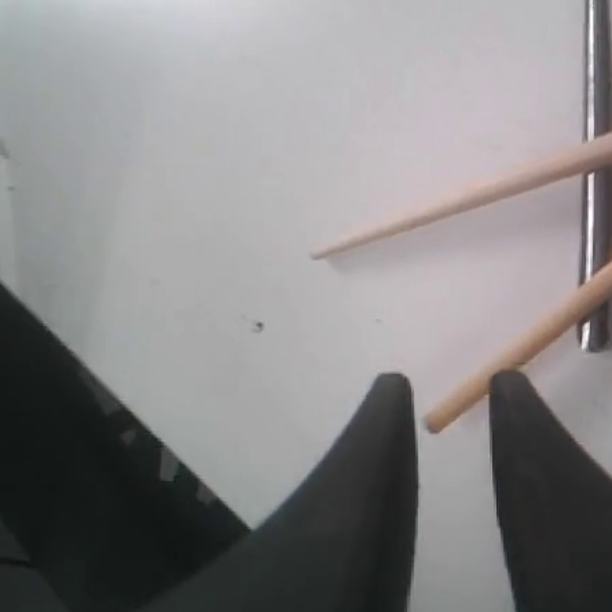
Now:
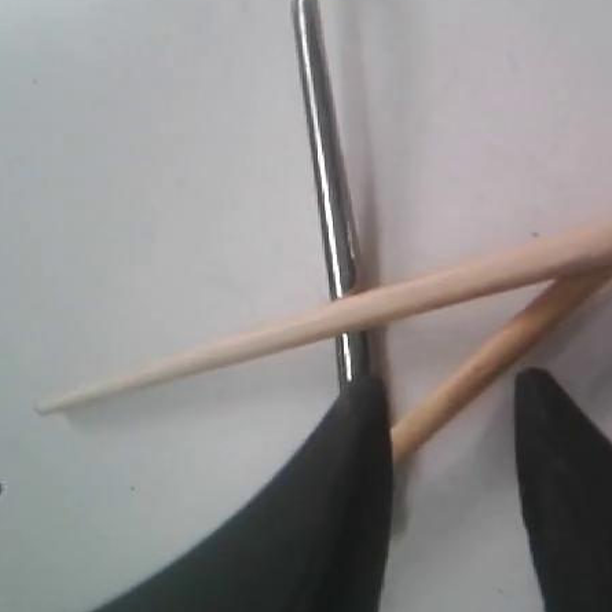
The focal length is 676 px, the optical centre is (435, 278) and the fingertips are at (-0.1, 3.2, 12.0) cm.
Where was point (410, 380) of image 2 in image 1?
out of view
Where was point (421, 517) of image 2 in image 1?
out of view
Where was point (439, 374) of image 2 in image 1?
out of view
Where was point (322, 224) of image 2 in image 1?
[584, 76]
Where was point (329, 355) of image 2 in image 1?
[575, 194]
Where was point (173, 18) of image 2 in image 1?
out of view
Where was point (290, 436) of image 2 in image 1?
[515, 282]
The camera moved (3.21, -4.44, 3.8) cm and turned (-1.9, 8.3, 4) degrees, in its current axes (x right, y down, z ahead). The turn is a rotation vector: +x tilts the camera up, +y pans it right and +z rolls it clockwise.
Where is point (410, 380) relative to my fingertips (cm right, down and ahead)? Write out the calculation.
Match in image 1: out of view, so can't triangulate
Depth by eye ~ 14.6 cm
Right of the camera = (x - centre x) * depth / focal length = (410 - 435) * 14.6 / 676 = -0.5 cm
Down from the camera = (y - centre y) * depth / focal length = (380 - 278) * 14.6 / 676 = 2.2 cm
From the fingertips = (right, down, depth) - fingertips = (-0.5, 2.2, 14.6) - (-0.1, 3.2, 12.0) = (-0.4, -1.0, 2.6) cm
Between the fingers? no
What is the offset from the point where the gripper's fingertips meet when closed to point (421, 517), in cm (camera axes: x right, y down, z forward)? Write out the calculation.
Match in image 1: out of view, so can't triangulate
Depth by eye ~ 15.0 cm
Right of the camera = (x - centre x) * depth / focal length = (421 - 435) * 15.0 / 676 = -0.3 cm
Down from the camera = (y - centre y) * depth / focal length = (517 - 278) * 15.0 / 676 = 5.3 cm
From the fingertips = (right, down, depth) - fingertips = (-0.3, 5.3, 15.0) - (-0.1, 3.2, 12.0) = (-0.2, 2.1, 3.0) cm
Between the fingers? no
